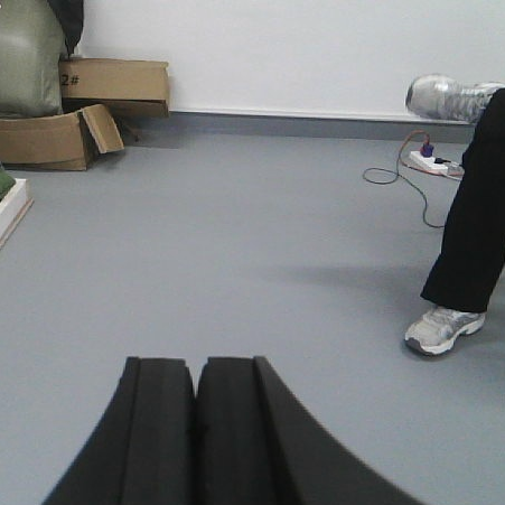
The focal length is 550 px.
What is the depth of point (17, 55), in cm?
227.1
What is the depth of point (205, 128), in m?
2.938
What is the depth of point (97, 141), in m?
2.426
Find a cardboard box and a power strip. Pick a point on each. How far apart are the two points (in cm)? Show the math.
Cardboard box: at (132, 86), depth ≈ 255.2 cm
Power strip: at (426, 162), depth ≈ 258.9 cm
Gap across the image ≈ 140.2 cm
Depth gap = 258.9 - 255.2 = 3.7 cm
Total distance = √(gap across the image² + depth gap²) = √(140.2² + 3.7²) = 140.2 cm
